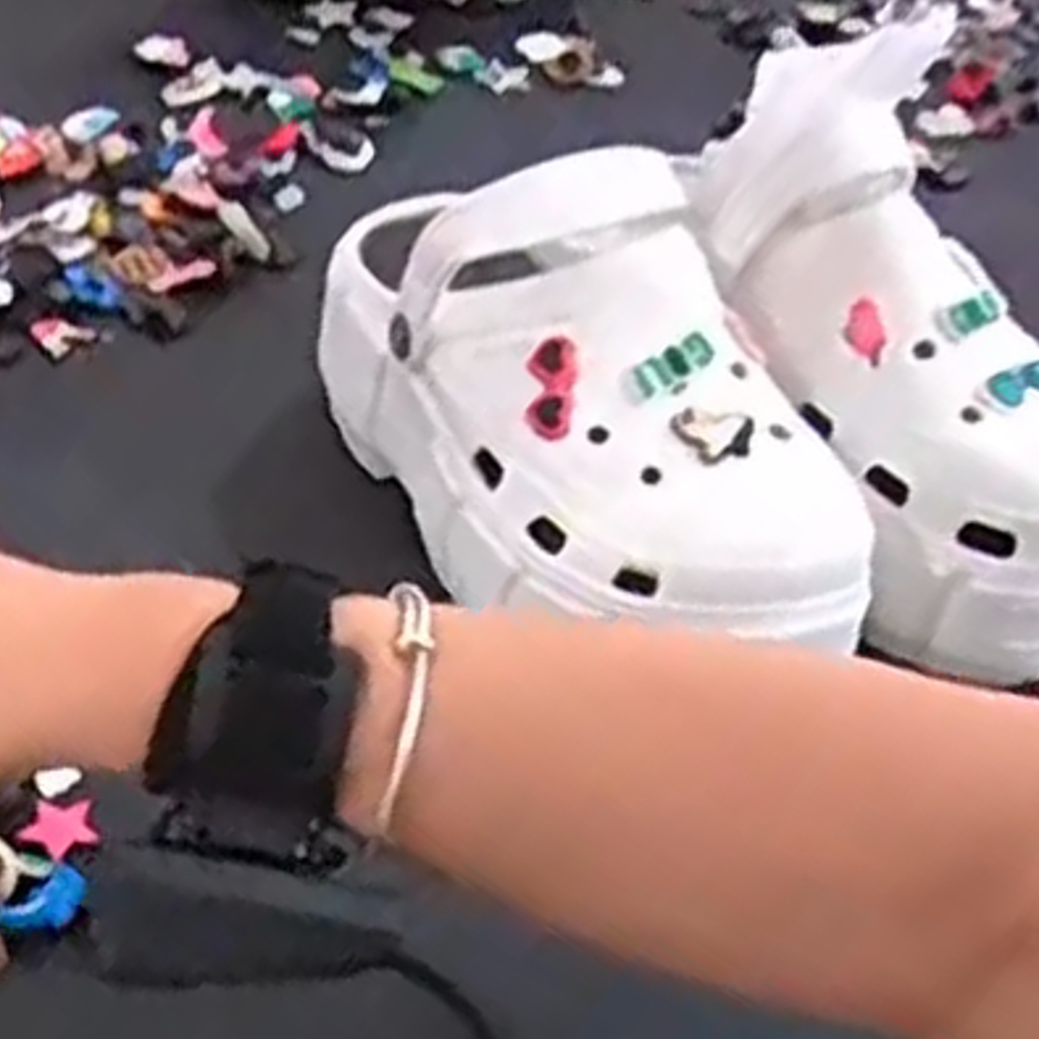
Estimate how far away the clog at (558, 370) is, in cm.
59.8
